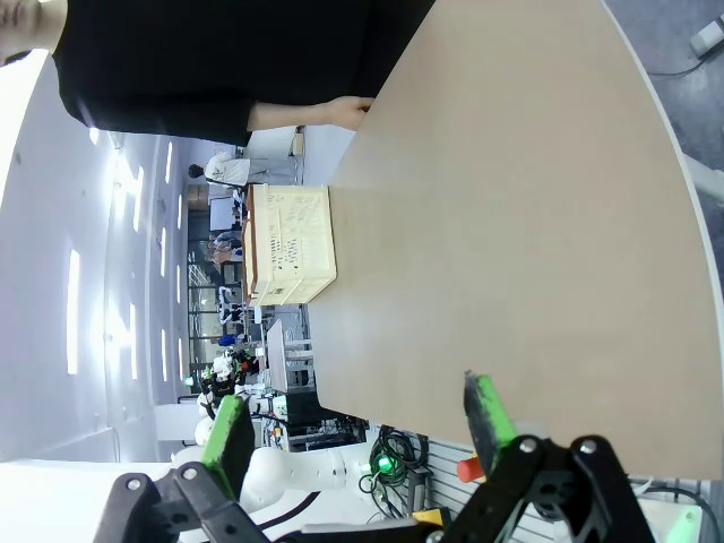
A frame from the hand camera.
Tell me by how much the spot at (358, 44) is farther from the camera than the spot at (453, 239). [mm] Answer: 208 mm
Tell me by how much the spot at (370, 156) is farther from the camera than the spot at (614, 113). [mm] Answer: 507 mm
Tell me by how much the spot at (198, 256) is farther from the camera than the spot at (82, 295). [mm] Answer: 1798 mm
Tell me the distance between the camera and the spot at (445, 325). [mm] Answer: 539 mm
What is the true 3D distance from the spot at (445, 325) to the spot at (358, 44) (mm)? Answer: 573 mm
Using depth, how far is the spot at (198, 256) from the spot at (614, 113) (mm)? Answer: 5414 mm
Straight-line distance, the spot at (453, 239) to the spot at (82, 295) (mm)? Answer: 4010 mm
